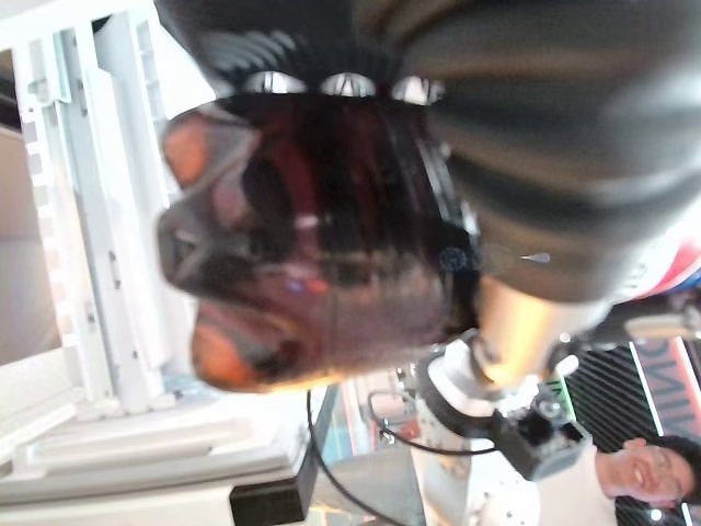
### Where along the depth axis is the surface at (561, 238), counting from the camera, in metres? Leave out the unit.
0.066

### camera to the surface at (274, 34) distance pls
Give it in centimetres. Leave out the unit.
7.1

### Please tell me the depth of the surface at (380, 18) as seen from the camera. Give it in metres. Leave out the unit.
0.061

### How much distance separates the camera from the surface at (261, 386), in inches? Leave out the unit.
4.1

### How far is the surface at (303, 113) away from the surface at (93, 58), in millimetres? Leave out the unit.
320

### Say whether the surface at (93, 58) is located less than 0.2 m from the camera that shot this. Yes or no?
No

